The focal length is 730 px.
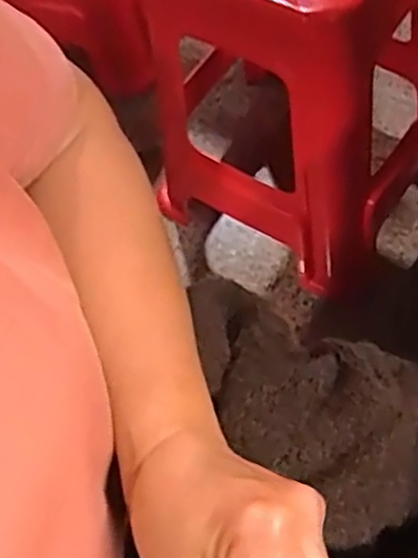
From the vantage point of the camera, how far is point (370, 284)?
126.5 cm

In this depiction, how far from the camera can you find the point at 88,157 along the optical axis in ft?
1.20

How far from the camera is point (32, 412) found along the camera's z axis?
26.6cm

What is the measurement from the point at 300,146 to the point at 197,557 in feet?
2.63

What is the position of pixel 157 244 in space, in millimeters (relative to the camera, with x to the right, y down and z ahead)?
(-24, -16, 372)

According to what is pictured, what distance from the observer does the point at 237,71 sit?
56.62 inches

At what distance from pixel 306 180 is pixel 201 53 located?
507mm

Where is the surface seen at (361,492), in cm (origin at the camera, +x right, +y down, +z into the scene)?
(8.8, 12.4, 40.4)

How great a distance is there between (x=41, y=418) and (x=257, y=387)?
155 mm

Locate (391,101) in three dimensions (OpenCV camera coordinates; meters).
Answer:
(0.354, -0.337, 1.411)

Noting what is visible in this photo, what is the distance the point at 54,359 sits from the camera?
0.28m

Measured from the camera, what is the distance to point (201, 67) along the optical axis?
1.48 m

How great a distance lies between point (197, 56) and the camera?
1469 mm

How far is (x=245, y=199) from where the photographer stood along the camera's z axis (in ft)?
3.81

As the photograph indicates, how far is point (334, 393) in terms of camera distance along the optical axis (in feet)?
1.41
